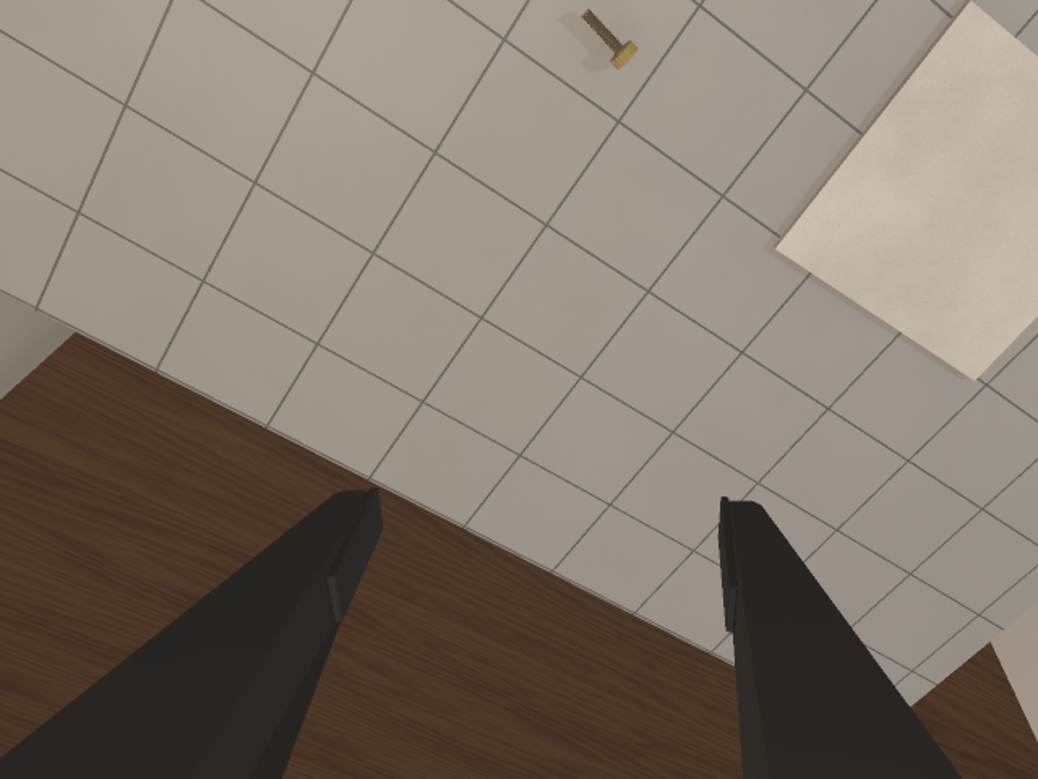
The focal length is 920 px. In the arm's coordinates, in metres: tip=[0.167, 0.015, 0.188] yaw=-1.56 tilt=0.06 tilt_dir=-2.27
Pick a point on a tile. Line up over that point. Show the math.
Tile: pixel (973, 195)
Where the gripper would land: (594, 52)
Error right in the picture ≈ 0.137 m
Error up in the picture ≈ -0.045 m
Picture right, in the arm's axes = (cos(yaw), sin(yaw)) = (cos(-1.56), sin(-1.56)) = (0.011, -1.000)
Picture up, in the arm's axes = (-sin(yaw), cos(yaw)) = (1.000, 0.011)
Move = error right · picture right + error up · picture up = 0.137 · (0.011, -1.000) + (-0.045) · (1.000, 0.011) = (-0.043, -0.137) m
Target = tip + move = (0.167, 0.015) + (-0.043, -0.137) = (0.124, -0.122) m
Length of the move = √((-0.043)² + (-0.137)²) = 0.144 m
Lined up already (within 0.02 m)? 0.144 ≥ 0.02, so no
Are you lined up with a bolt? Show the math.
Bolt: pixel (610, 41)
Where the gripper would land: (594, 52)
Error right in the picture ≈ 0.005 m
Error up in the picture ≈ 0.005 m
Picture right, in the arm's axes = (cos(yaw), sin(yaw)) = (cos(-1.56), sin(-1.56)) = (0.011, -1.000)
Picture up, in the arm's axes = (-sin(yaw), cos(yaw)) = (1.000, 0.011)
Move = error right · picture right + error up · picture up = 0.005 · (0.011, -1.000) + 0.005 · (1.000, 0.011) = (0.005, -0.005) m
Target = tip + move = (0.167, 0.015) + (0.005, -0.005) = (0.172, 0.010) m
Length of the move = √(0.005² + (-0.005)²) = 0.007 m
Lined up (within 0.02 m)? 0.007 < 0.02, so yes
